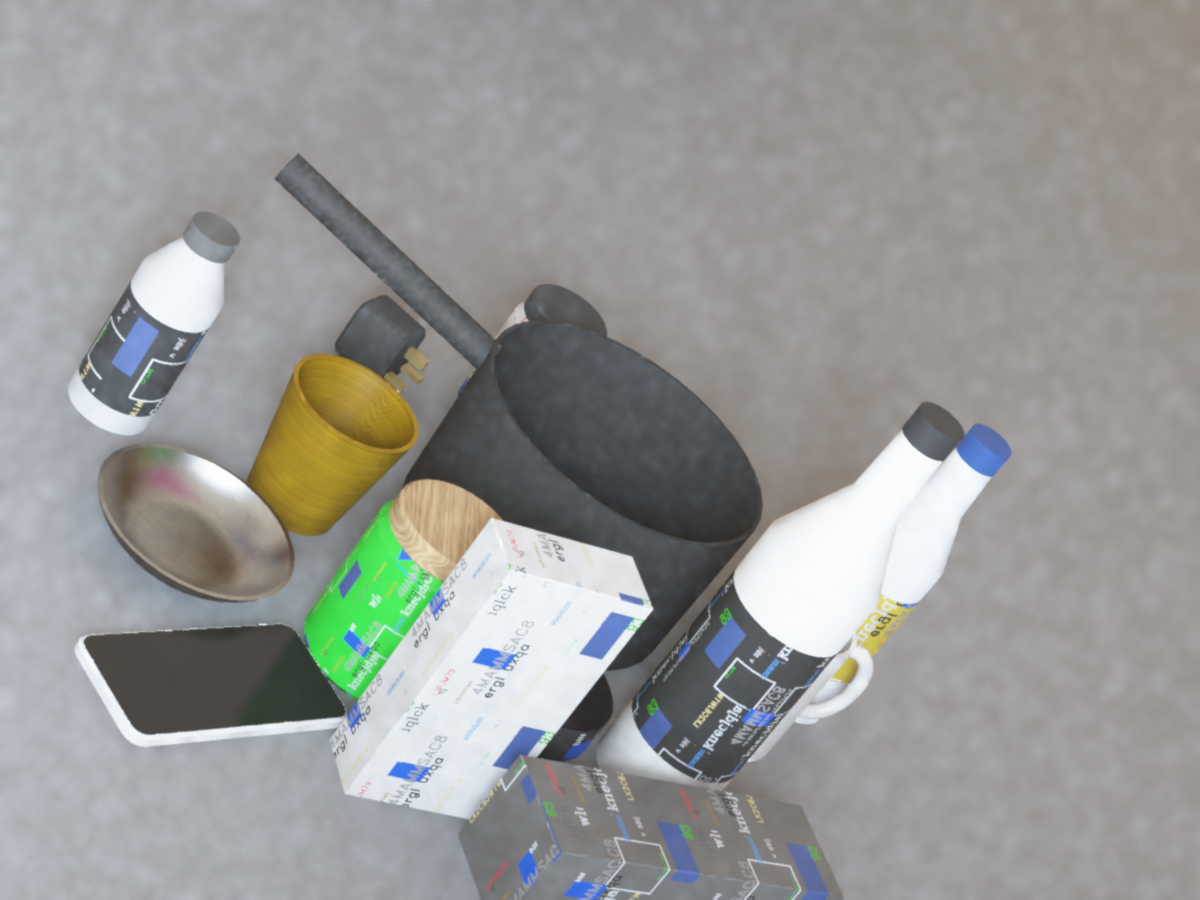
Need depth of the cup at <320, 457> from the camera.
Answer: approximately 163 cm
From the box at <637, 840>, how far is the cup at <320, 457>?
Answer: approximately 30 cm
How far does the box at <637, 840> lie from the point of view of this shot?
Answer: approximately 150 cm
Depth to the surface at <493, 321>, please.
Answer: approximately 200 cm
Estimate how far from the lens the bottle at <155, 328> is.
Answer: approximately 160 cm
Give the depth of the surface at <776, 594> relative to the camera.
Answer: approximately 157 cm
